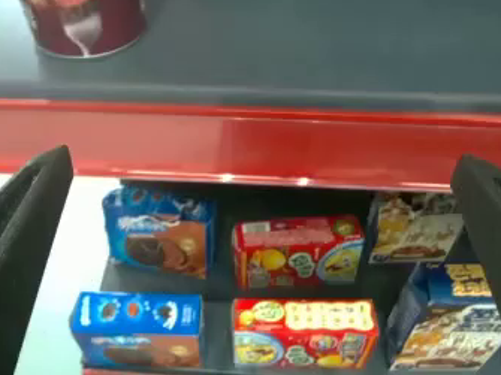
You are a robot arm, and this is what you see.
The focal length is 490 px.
Looking at this photo, what's the depth of the cracker box near (290,332)? Reply in plain English.
Roughly 19.6 in.
Estimate the actual length of the cracker box near (290,332). Reply in plain English.
I'd say 5.8 in.
